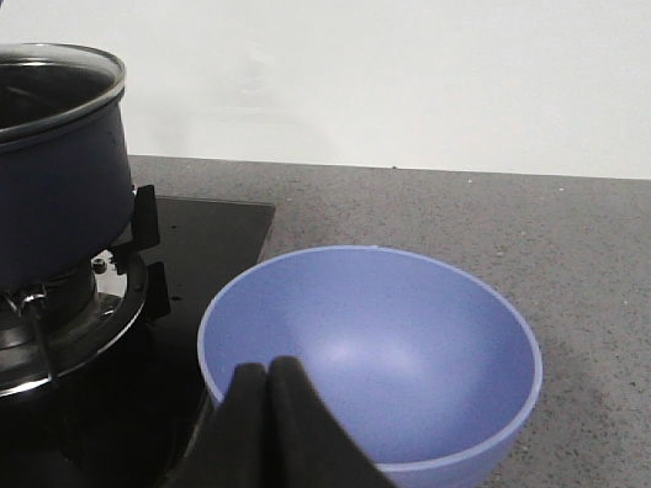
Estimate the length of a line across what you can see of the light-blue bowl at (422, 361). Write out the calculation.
Physical span ≈ 14.7 cm
Opposite edges: (230, 282), (520, 427)
Span in the image = sqrt((520 - 230)^2 + (427 - 282)^2) = 324 px
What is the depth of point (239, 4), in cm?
54.3
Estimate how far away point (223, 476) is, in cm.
7.6
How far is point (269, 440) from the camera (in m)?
0.09
